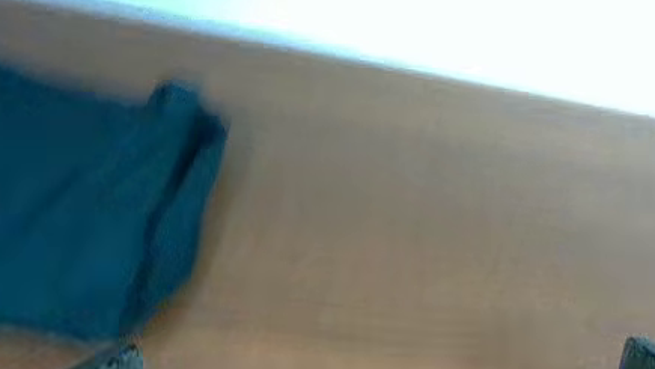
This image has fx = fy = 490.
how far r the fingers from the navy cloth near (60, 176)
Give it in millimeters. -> 321 mm
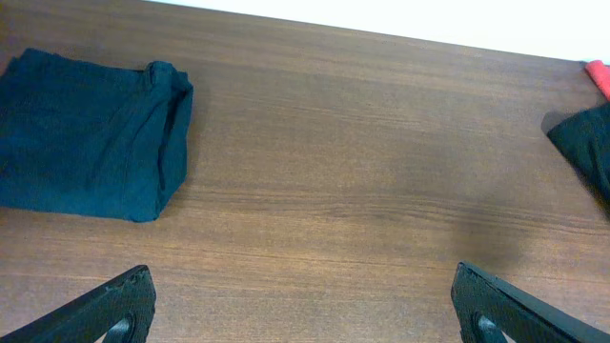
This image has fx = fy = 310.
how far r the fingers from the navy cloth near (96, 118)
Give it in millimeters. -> 425 mm
